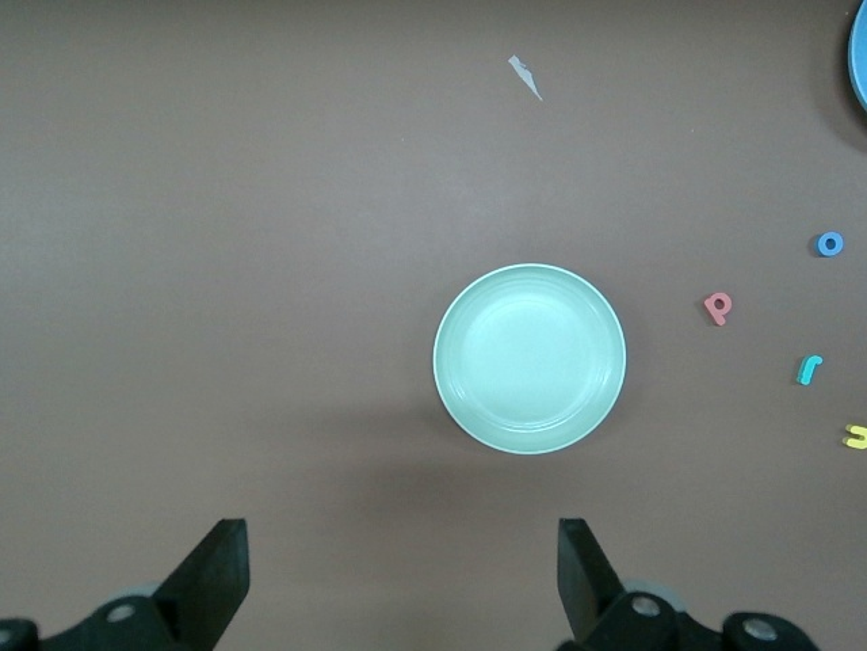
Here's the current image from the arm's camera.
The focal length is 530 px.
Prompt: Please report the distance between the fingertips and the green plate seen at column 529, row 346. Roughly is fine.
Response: I'd put it at 41 centimetres.

